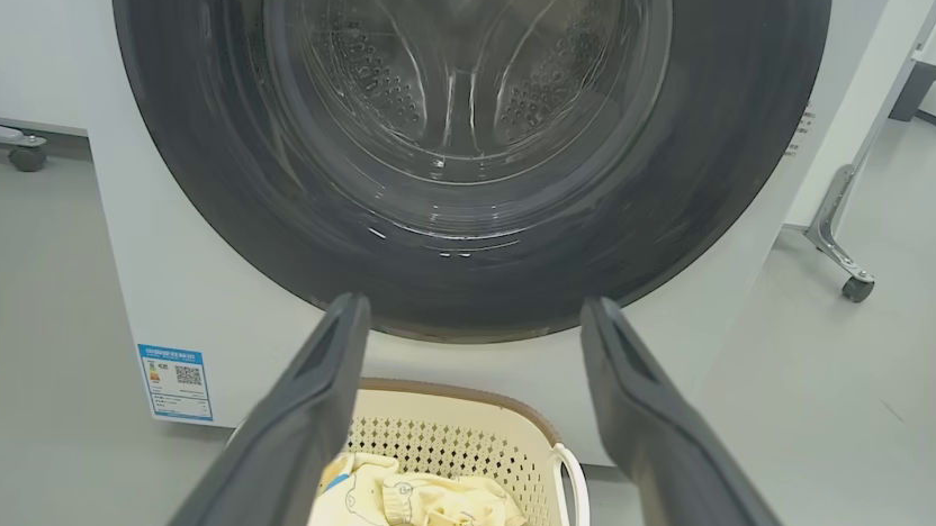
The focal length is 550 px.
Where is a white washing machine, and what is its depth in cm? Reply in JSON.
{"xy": [451, 50], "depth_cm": 45.8}
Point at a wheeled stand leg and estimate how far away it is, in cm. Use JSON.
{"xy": [820, 232], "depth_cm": 124.4}
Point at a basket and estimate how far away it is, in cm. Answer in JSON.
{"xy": [456, 432], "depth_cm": 58.4}
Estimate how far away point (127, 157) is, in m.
0.458
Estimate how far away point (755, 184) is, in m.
0.421
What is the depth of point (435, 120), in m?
0.488
